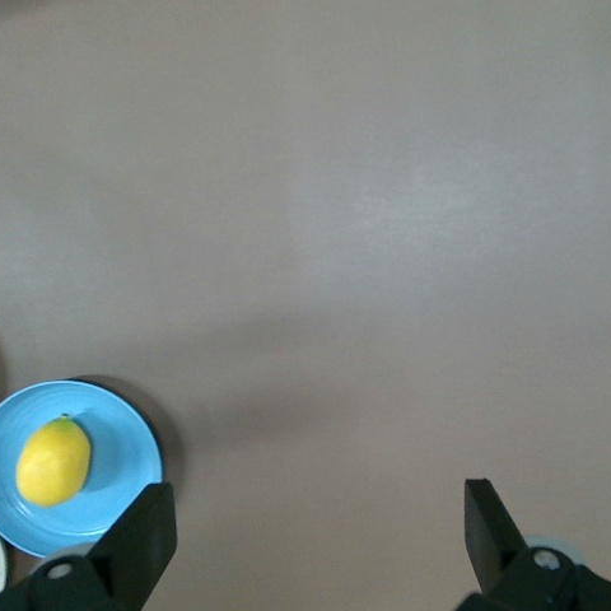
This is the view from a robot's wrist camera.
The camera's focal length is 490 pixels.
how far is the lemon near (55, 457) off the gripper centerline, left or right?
Close to 11.1 in left.
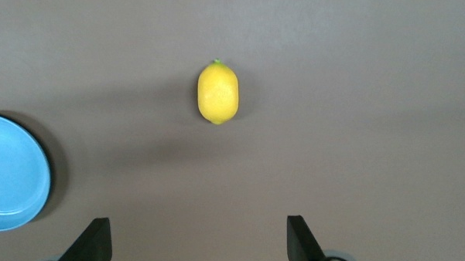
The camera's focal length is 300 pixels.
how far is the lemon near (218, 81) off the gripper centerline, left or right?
Close to 0.5 in right.
